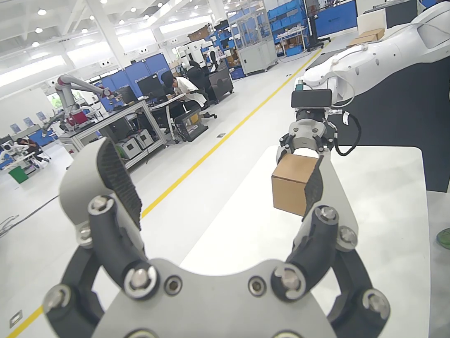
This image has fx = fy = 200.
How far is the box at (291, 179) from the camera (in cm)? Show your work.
Real size ≈ 10.8 cm
Edges: (284, 210), (297, 155)
Size in pixels = √((297 − 284)² + (210 − 155)²) = 57 px
Distance from the camera = focal length × real size / size in pixels = 200 × 10.8 / 57 = 37.9 cm
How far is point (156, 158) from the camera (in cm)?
325.9
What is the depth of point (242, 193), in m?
0.806
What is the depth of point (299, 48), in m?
5.161
